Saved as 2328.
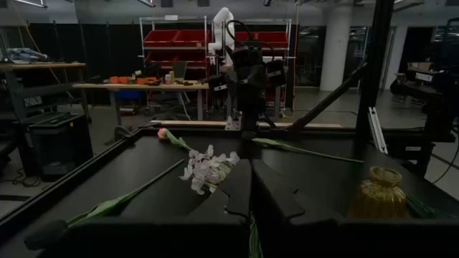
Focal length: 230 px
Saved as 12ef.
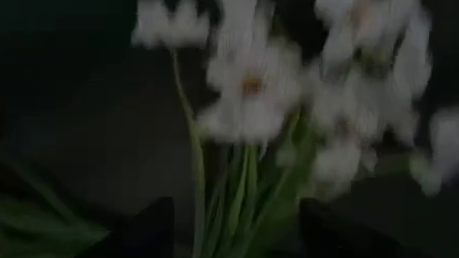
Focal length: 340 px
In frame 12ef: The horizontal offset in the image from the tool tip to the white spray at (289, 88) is 3 cm right.
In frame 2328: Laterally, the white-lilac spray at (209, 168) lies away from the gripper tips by 5 cm left.
